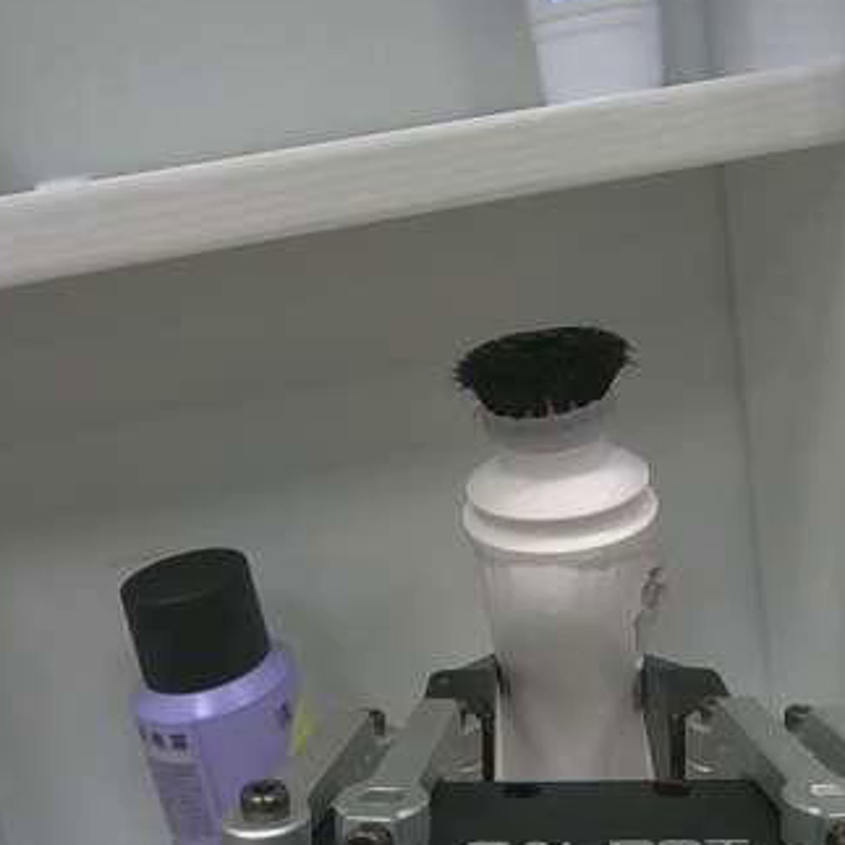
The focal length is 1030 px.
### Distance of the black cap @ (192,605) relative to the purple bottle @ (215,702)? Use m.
0.025 metres

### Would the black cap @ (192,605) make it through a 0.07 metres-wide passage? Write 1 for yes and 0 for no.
1

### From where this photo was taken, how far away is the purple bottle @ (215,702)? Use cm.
25.3 centimetres

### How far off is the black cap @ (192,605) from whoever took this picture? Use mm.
249 millimetres

